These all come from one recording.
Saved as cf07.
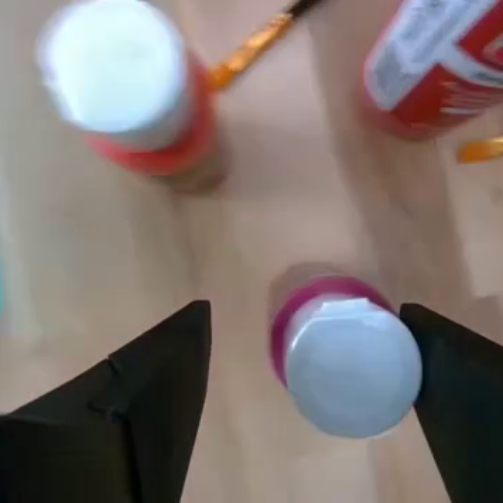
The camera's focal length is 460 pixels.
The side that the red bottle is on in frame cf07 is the right.
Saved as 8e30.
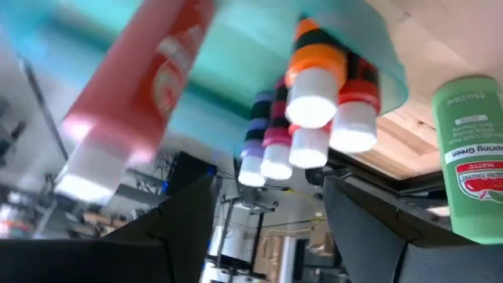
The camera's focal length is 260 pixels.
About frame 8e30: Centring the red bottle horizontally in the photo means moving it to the right.
